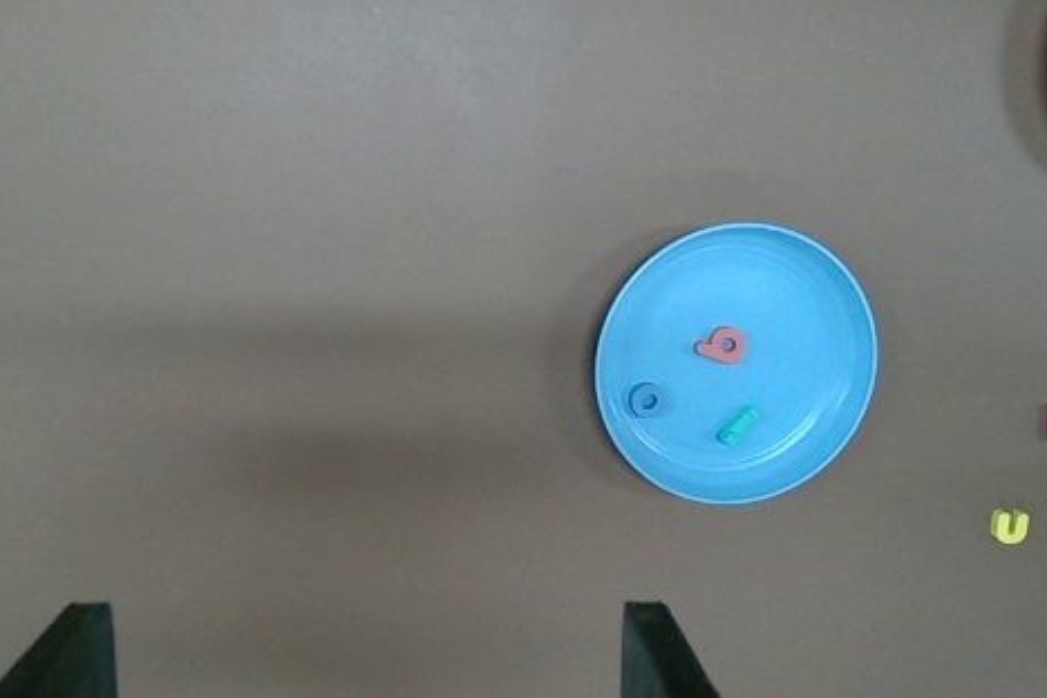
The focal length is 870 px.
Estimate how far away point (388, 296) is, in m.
0.601
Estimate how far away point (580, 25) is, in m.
0.579
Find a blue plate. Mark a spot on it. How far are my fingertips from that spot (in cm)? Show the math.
Where the fingertips would meet: pixel (370, 621), depth ≈ 16.4 cm
Blue plate: pixel (719, 430), depth ≈ 61.8 cm
Forward = object depth - fingertip depth = 61.8 - 16.4 = 45.4 cm
Right of the fingertips ≈ 22.0 cm
Down from the fingertips ≈ 3.5 cm
Straight-line distance = √(forward² + right² + down²) = √(45.4² + 22.0² + 3.5²) = 50.6 cm
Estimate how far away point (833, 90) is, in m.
0.592
